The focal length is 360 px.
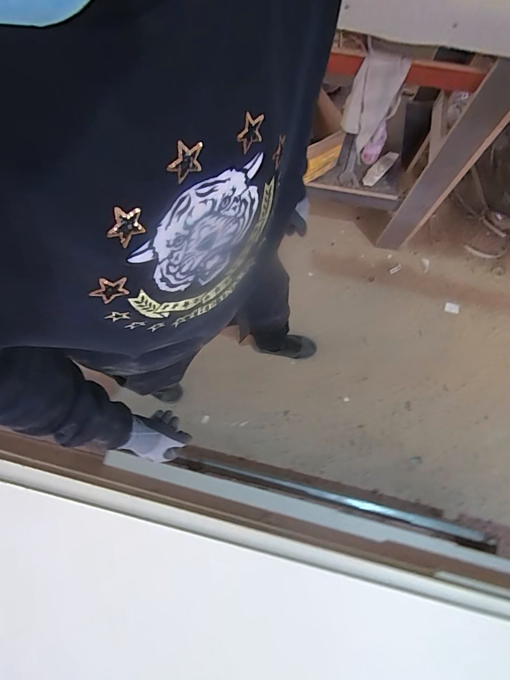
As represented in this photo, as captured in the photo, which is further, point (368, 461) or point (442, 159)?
point (368, 461)

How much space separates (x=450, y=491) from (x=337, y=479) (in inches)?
17.41

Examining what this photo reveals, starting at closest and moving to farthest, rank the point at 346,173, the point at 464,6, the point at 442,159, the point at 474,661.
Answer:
the point at 464,6 → the point at 474,661 → the point at 442,159 → the point at 346,173

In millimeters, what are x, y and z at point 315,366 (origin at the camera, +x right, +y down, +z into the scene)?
(256, 110, 1504)

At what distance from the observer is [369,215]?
1579mm

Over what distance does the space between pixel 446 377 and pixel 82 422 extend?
144.0 cm

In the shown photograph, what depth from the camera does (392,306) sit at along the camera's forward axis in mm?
1550

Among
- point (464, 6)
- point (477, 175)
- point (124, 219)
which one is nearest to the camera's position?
point (124, 219)

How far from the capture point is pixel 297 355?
144.2 cm

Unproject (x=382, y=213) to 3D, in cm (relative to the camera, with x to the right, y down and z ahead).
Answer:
(55.9, -55.1, 156.3)

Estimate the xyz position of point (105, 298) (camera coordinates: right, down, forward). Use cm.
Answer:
(-11.1, -3.0, 26.5)

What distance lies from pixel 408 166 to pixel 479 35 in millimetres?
889

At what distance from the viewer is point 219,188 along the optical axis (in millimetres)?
274

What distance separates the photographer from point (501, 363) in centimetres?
148.6

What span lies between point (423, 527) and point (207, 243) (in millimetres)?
1197

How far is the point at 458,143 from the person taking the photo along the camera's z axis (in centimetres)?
99.9

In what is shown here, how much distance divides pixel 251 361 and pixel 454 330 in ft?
2.867

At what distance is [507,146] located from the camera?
156.0cm

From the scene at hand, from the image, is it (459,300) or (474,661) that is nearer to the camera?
(474,661)

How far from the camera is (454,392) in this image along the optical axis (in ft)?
4.864

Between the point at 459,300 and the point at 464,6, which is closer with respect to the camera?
the point at 464,6

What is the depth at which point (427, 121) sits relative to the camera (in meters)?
1.391

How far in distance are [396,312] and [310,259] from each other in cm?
43.9
